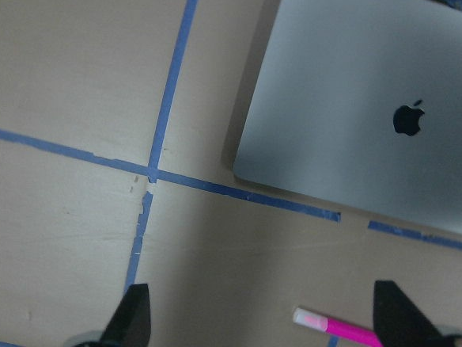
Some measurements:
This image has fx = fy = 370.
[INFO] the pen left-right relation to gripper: Right
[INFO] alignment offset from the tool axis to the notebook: Right by 13 cm, up by 9 cm
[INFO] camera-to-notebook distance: 36 cm
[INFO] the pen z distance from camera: 41 cm
